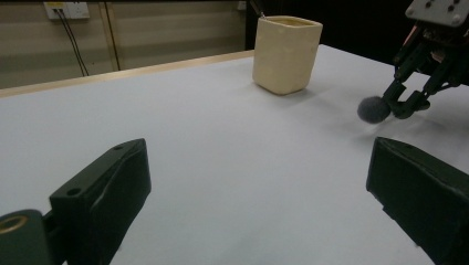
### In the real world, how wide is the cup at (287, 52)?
3.8 inches or so.

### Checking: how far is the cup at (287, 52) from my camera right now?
I'd estimate 13.9 inches.

